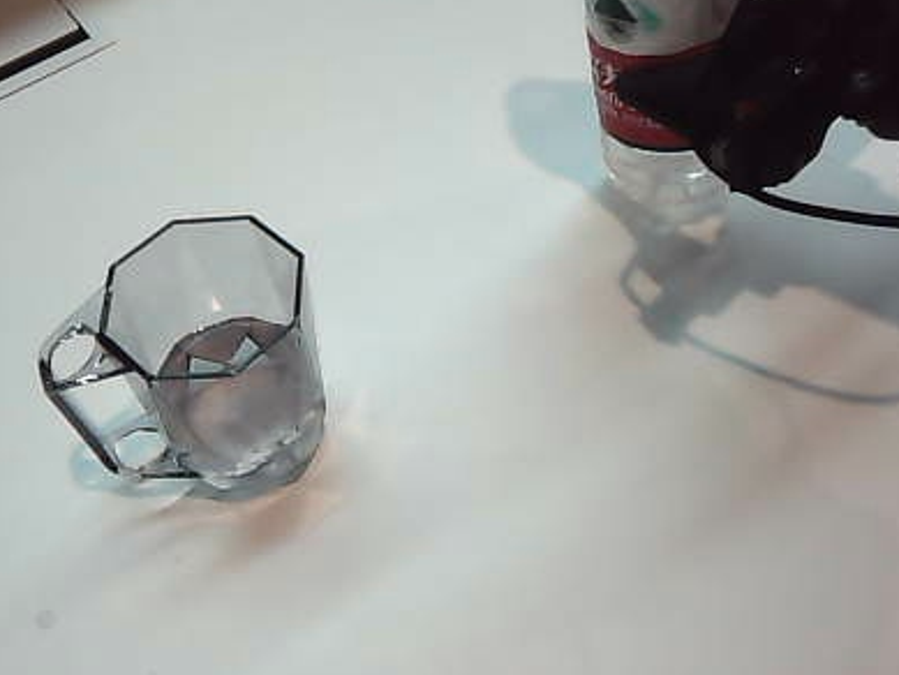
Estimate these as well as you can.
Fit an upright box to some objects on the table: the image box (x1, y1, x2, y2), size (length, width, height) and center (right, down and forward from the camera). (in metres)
- clear glass mug: [39, 215, 326, 490]; [0.149, 0.081, 0.104]; [-0.123, 0.012, 0.427] m

